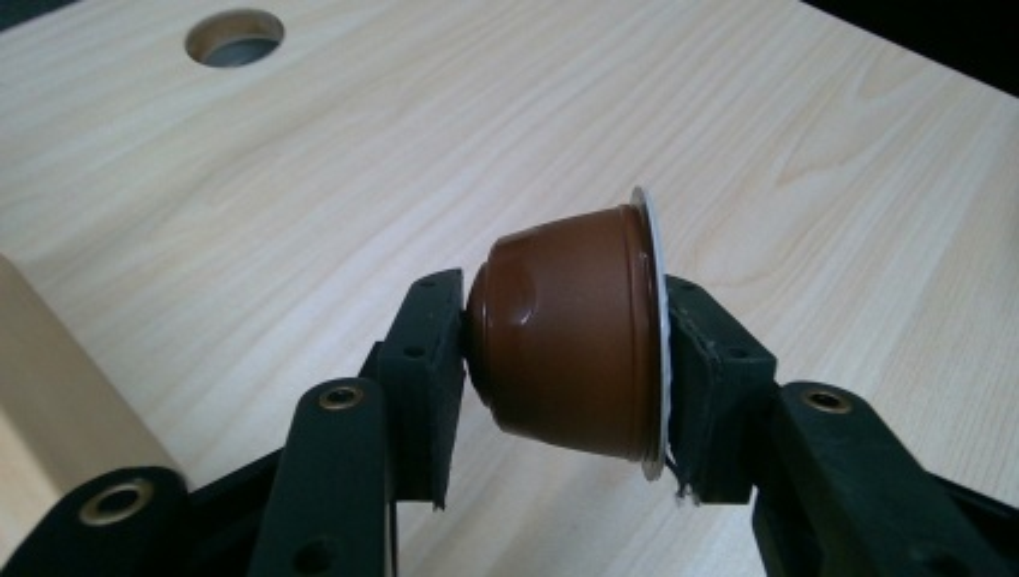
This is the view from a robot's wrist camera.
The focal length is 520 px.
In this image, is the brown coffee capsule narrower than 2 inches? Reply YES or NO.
YES.
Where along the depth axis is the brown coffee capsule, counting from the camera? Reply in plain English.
Depth: 3.3 inches.
